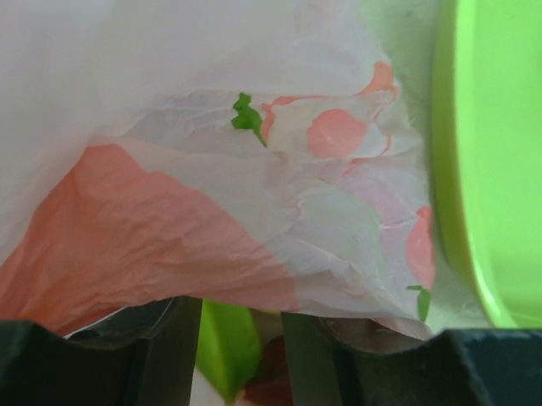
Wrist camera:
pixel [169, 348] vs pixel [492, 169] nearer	pixel [169, 348]
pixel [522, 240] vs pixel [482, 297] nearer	pixel [482, 297]
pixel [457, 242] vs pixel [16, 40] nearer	pixel [457, 242]
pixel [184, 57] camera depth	22 centimetres
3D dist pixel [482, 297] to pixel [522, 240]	11 centimetres
